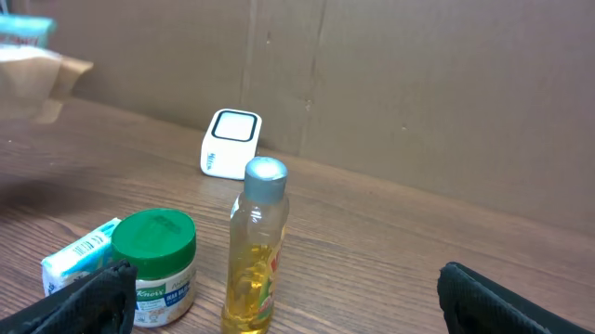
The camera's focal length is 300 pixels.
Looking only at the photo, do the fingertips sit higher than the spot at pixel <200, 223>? No.
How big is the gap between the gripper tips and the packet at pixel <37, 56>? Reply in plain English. The gap from the gripper tips to the packet at pixel <37, 56> is around 32.5 cm.
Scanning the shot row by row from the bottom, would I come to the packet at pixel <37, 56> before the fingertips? No.
